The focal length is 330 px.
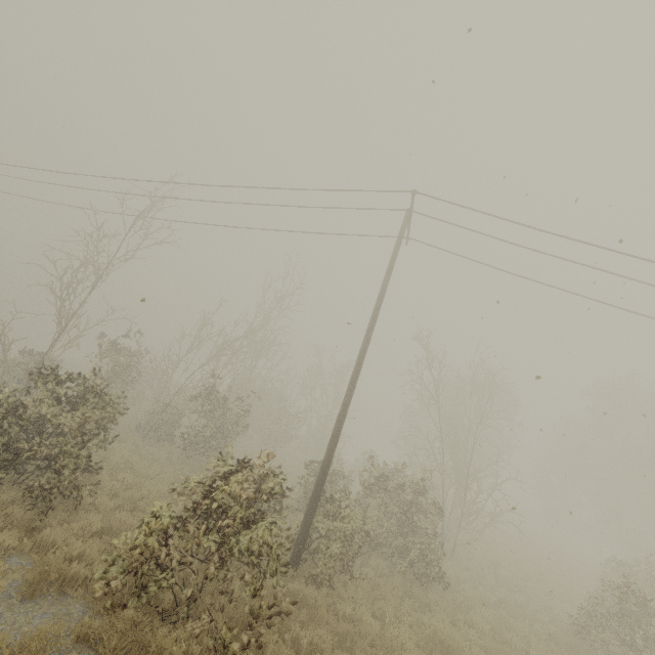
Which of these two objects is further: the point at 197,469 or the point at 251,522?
the point at 197,469

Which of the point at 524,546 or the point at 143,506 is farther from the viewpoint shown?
the point at 524,546

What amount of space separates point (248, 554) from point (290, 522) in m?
6.98

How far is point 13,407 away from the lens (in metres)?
8.02

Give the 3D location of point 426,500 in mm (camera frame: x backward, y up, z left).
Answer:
(-11680, -6187, -3522)

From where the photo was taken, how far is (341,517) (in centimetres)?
974

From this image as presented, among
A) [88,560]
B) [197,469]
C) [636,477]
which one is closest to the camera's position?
[88,560]

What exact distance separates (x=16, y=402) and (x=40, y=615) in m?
5.40

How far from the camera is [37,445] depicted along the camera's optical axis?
750 centimetres

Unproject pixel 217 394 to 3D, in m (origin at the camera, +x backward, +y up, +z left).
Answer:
(-15.68, -3.21, 5.27)

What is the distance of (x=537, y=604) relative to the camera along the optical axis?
13.7 meters

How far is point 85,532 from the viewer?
717 centimetres

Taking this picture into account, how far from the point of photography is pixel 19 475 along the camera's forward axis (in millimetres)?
9062

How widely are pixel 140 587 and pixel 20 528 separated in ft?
11.3

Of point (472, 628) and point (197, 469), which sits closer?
point (472, 628)

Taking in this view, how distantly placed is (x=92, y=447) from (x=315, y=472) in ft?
29.6

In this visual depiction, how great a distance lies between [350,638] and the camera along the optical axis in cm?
704

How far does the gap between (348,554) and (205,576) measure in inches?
183

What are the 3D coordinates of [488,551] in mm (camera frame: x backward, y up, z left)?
(-19453, -13283, -9575)

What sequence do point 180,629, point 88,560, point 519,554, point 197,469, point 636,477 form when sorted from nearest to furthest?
point 180,629 → point 88,560 → point 197,469 → point 519,554 → point 636,477

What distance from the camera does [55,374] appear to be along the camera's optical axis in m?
8.84

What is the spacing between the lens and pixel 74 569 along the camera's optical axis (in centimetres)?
600
